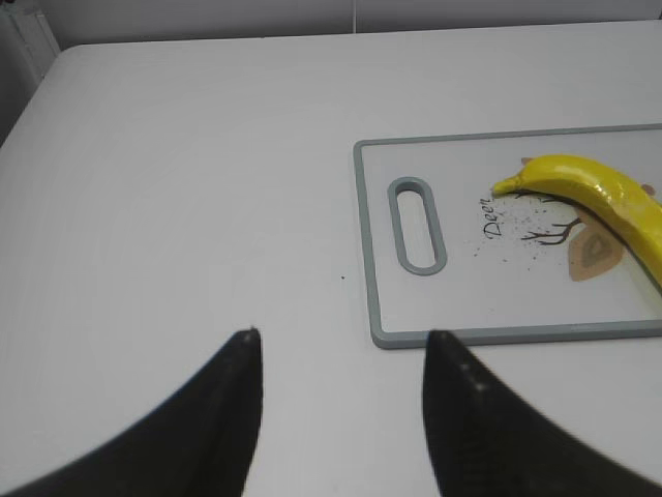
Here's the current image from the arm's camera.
Which one is more in the foreground, the cutting board @ column 414, row 326 or point column 608, row 70? Answer: cutting board @ column 414, row 326
Give me the depth of point column 320, row 46. Report lengths in inches. Answer: 26
Determine whether point column 209, row 316 is positioned at a distance of less than 20 in from the camera. Answer: Yes.
